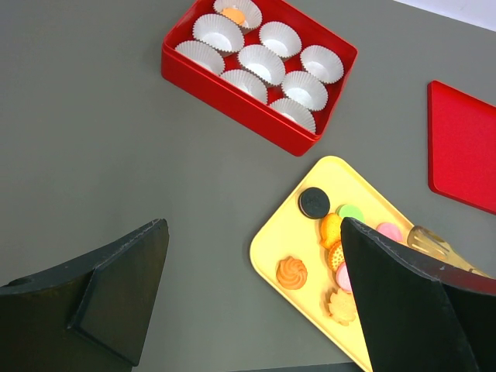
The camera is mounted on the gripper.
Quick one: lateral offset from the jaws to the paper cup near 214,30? Left 64 mm
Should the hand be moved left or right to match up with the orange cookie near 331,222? Right
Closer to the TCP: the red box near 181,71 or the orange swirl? The orange swirl
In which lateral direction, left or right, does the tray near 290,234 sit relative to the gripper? Right
